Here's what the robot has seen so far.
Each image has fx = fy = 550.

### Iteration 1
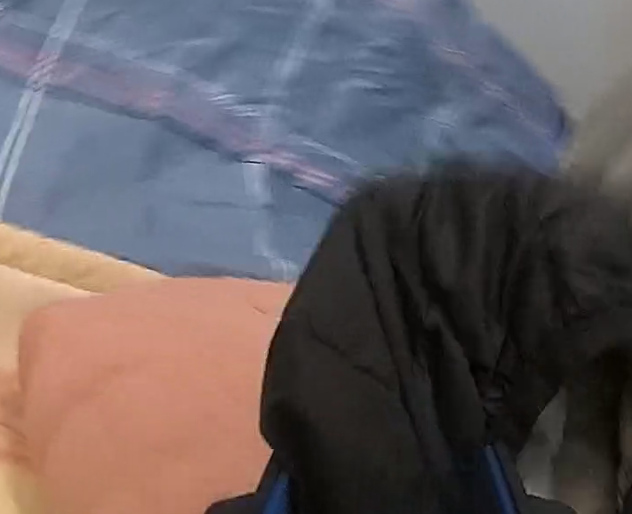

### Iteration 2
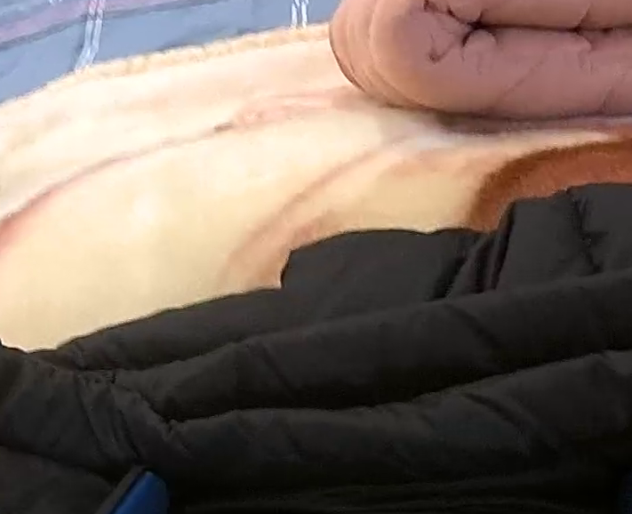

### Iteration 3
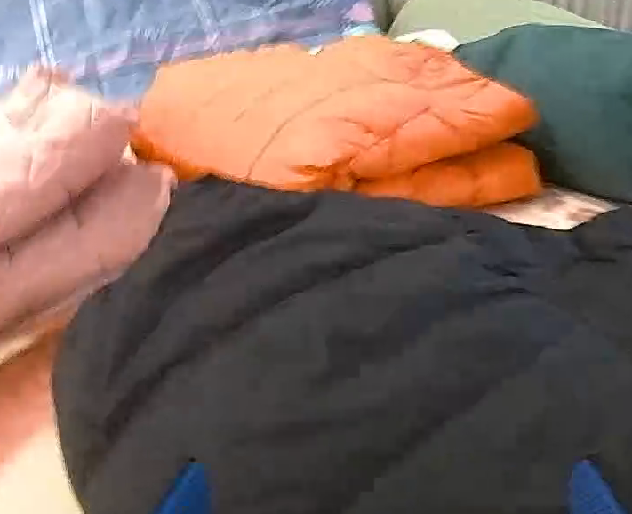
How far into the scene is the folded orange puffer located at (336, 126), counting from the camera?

The depth of the folded orange puffer located at (336, 126) is 33.8cm.

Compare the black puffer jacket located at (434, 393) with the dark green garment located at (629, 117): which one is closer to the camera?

Of the black puffer jacket located at (434, 393) and the dark green garment located at (629, 117), the camera is closer to the black puffer jacket.

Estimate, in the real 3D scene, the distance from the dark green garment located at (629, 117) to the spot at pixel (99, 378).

Measured point to point, the dark green garment located at (629, 117) and the spot at pixel (99, 378) are 37.9cm apart.

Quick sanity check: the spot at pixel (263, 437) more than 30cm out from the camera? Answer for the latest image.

no

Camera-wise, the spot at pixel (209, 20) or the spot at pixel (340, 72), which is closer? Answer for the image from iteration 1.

In the depth comparison of the spot at pixel (209, 20) and the spot at pixel (340, 72), the closer one is the spot at pixel (209, 20).

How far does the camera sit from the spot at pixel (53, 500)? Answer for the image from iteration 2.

The camera depth at the spot at pixel (53, 500) is 9.7cm.

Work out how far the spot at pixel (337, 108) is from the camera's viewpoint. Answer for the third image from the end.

The z-distance from the camera to the spot at pixel (337, 108) is 83.2cm.

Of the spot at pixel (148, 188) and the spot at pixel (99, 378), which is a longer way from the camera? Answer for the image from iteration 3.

Ranking the spot at pixel (148, 188) and the spot at pixel (99, 378) by depth, the farther comes out as the spot at pixel (148, 188).

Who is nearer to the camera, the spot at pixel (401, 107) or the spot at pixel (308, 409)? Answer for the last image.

Depth-wise, of the spot at pixel (401, 107) and the spot at pixel (308, 409), the nearer is the spot at pixel (308, 409).

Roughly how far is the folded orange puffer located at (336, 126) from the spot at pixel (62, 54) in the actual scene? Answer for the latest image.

The folded orange puffer located at (336, 126) and the spot at pixel (62, 54) are 73.5cm apart.

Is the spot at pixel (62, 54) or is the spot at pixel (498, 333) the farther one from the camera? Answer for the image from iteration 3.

Of the spot at pixel (62, 54) and the spot at pixel (498, 333), the camera is farther from the spot at pixel (62, 54).

